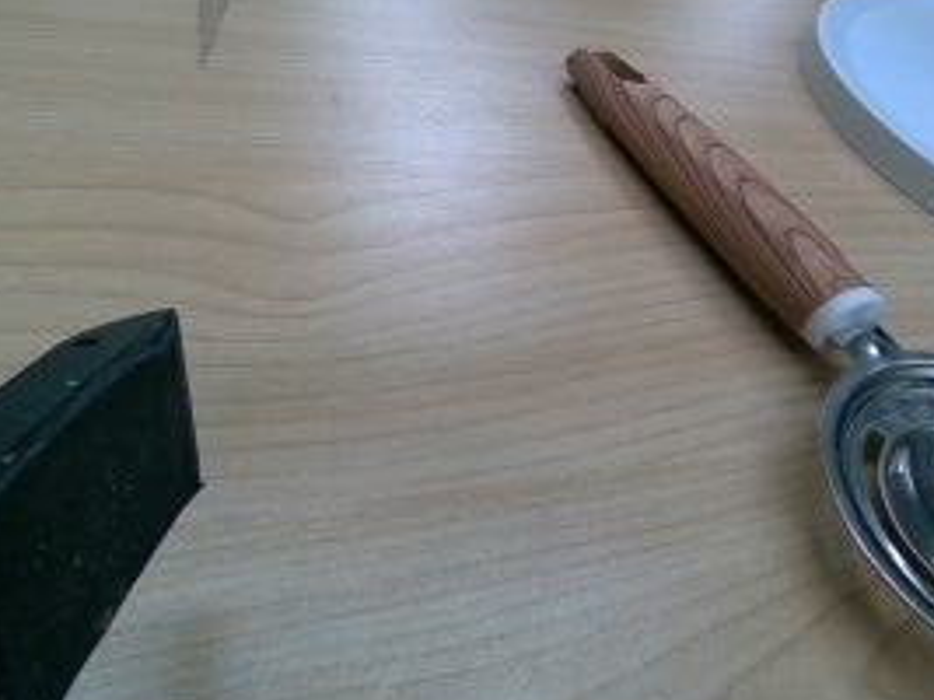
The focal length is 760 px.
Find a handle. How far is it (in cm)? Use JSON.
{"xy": [774, 246], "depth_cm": 17.4}
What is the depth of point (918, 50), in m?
0.288
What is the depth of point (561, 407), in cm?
15.0
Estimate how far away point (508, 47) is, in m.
0.247
